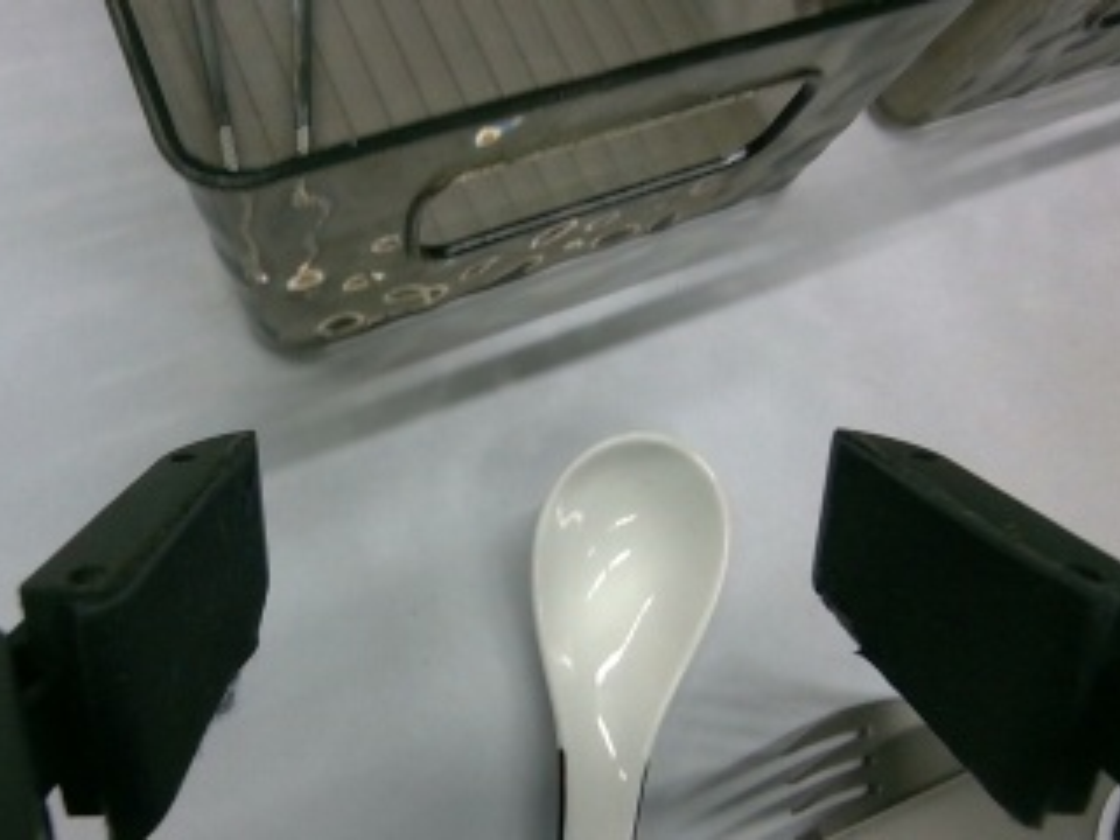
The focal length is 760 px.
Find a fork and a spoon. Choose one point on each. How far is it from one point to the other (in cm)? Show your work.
Fork: pixel (824, 771), depth ≈ 16.8 cm
Spoon: pixel (628, 607), depth ≈ 16.9 cm
Offset across the image ≈ 5.7 cm
Depth offset = 16.9 - 16.8 = 0.1 cm
Distance = √(offset across the image² + depth offset²) = √(5.7² + 0.1²) = 5.7 cm
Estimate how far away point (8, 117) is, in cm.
18.3
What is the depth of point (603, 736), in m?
0.16
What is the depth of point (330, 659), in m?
0.16
